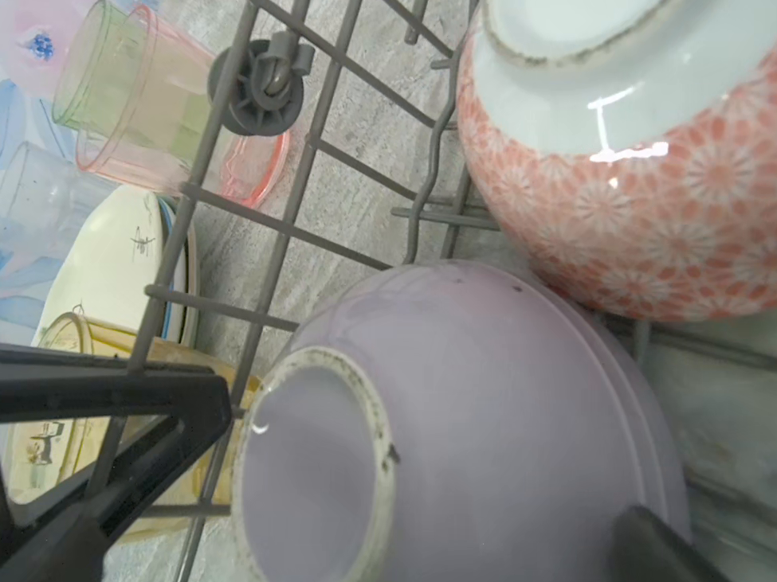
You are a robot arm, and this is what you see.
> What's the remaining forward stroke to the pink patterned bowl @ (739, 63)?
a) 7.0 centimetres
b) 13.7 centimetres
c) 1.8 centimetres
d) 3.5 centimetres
d
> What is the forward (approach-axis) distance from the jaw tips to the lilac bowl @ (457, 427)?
1.3 centimetres
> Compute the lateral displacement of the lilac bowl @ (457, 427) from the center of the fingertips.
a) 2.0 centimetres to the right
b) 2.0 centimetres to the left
a
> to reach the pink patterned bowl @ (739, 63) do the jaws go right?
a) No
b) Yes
b
